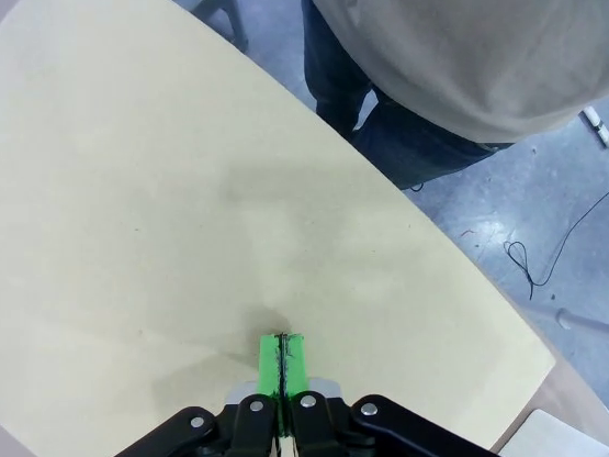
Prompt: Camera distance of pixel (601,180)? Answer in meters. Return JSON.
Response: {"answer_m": 1.201}

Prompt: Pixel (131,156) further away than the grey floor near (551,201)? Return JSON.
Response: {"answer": false}

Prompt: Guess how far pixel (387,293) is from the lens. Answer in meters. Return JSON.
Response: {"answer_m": 0.182}

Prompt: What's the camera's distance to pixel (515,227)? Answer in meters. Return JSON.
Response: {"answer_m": 1.219}

